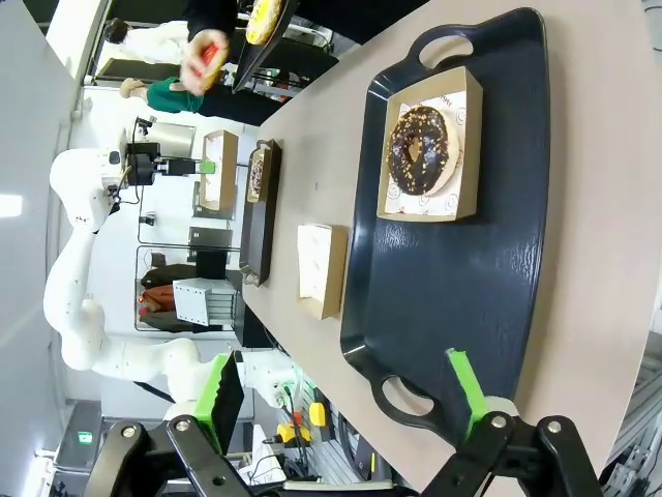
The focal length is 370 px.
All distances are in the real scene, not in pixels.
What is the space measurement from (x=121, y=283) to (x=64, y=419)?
1.995 m

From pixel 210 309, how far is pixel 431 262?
191.9cm

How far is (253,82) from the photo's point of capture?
3.105m

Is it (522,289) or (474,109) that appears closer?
(522,289)

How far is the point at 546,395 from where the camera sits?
0.248m

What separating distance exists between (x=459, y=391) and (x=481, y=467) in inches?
1.44

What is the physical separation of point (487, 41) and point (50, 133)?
4335 millimetres

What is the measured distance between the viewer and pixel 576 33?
22.0 cm

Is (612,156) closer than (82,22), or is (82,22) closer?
(612,156)

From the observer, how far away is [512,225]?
0.292 metres

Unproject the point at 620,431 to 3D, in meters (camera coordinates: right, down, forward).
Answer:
(0.207, 0.125, 0.191)

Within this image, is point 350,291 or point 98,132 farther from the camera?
point 98,132

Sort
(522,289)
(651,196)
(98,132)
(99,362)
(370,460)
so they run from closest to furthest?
(651,196)
(522,289)
(370,460)
(99,362)
(98,132)

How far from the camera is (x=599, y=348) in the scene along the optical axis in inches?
8.35

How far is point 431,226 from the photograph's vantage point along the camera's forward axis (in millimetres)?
388

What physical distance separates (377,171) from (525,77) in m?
0.242

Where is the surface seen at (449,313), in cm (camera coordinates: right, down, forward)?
(11.5, 5.5, 35.6)

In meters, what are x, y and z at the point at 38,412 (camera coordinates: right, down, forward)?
(-3.064, 1.615, 2.795)

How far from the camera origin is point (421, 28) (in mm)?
414

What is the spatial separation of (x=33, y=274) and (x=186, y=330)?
1.905 m

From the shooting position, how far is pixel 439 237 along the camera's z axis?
14.83 inches

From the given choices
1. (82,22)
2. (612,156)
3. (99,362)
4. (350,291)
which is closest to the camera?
(612,156)

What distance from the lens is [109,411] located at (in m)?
4.130
